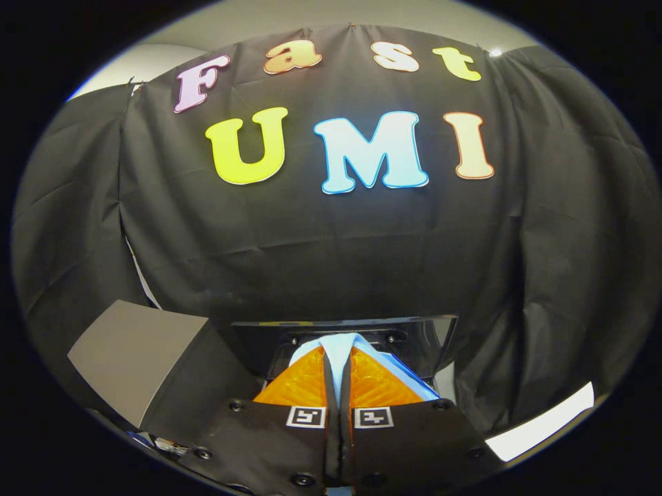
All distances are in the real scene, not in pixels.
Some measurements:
The distance separating the spot at 385,173 and the spot at 465,145 is roughly thirty-two centimetres.
The depth of the spot at 385,173 is sixty-nine centimetres.
The spot at 522,204 lies at a distance from the spot at 354,290 of about seventy-eight centimetres.
The distance from the camera to the spot at 354,290 is eighty-six centimetres.
The camera is separated from the spot at 377,251 by seventy-nine centimetres.
Of the two, the spot at 248,311 and the spot at 522,204, the one nearest the camera is the spot at 522,204.
